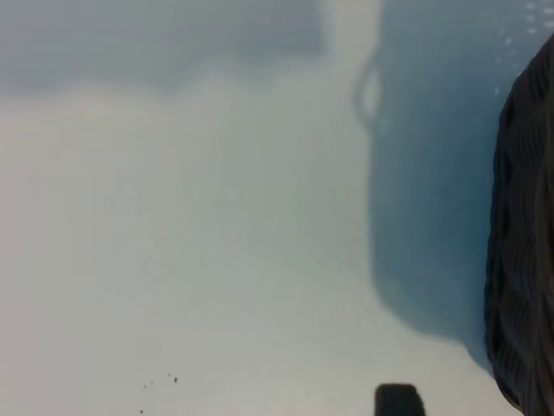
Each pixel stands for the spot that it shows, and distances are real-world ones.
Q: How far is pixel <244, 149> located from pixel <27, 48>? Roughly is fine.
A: 8 centimeters
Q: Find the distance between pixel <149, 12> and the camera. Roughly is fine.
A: 22 centimeters
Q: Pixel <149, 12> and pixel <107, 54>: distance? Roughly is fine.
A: 2 centimeters
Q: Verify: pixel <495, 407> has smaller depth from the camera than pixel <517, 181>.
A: No
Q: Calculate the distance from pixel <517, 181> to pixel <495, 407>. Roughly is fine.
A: 9 centimeters
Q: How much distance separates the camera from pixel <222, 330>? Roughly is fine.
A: 22 centimeters
